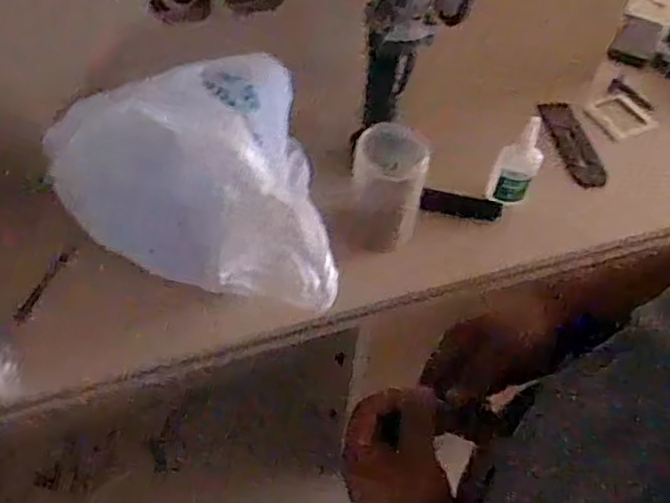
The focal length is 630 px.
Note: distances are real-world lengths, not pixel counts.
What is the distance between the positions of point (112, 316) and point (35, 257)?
11.0cm

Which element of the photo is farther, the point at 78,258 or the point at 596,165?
the point at 596,165

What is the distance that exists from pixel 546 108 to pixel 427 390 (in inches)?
24.46

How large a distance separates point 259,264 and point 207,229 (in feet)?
0.212

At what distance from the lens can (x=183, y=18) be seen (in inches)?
30.35

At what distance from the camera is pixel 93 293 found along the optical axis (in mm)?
748

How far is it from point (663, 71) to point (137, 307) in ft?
3.175

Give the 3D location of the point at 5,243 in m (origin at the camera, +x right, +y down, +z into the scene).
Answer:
(-0.367, -0.008, 0.699)

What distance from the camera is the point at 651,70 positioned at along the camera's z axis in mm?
1105

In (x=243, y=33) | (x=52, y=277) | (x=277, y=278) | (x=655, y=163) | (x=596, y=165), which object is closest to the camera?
(x=277, y=278)

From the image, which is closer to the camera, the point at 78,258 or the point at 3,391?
the point at 3,391

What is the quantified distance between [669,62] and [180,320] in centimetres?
95.3

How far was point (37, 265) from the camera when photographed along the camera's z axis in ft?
2.358

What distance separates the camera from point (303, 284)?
653mm

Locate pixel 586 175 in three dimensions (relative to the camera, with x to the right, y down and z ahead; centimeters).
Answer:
(38.0, -11.4, 94.4)

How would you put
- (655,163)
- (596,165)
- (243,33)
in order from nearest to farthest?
(243,33)
(596,165)
(655,163)

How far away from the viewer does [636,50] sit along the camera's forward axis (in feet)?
3.713

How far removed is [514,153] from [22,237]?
0.624m

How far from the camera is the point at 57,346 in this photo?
0.709 metres

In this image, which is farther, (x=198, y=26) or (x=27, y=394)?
(x=198, y=26)

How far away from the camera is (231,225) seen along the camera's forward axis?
0.658 meters

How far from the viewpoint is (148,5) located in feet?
2.442

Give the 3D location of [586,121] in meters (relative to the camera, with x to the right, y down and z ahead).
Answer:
(0.418, -0.216, 1.038)
